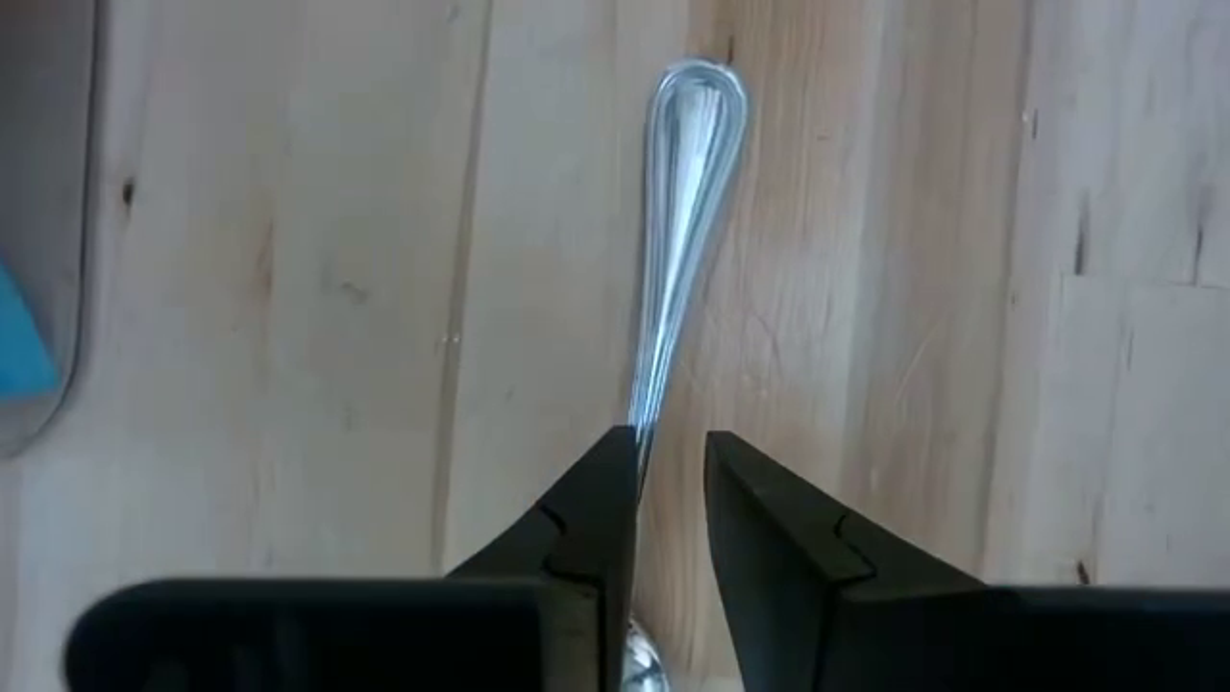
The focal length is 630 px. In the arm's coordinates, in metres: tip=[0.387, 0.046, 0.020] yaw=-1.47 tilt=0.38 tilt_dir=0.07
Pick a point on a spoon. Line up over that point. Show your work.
Spoon: at (685, 250)
Going straight down, the gripper lands at: (662, 437)
Offset right in the picture ≈ 0.005 m
Offset up in the picture ≈ 0.042 m
Picture right, in the arm's axes = (cos(yaw), sin(yaw)) = (cos(-1.47), sin(-1.47)) = (0.101, -0.995)
Picture up, in the arm's axes = (-sin(yaw), cos(yaw)) = (0.995, 0.101)
Move = offset right · picture right + offset up · picture up = 0.005 · (0.101, -0.995) + 0.042 · (0.995, 0.101) = (0.042, -0.001) m
Target = tip + move = (0.387, 0.046) + (0.042, -0.001) = (0.429, 0.045) m
Length of the move = √(0.042² + (-0.001)²) = 0.042 m
Lined up to begin with (within 0.02 m)? 0.042 ≥ 0.02, so no
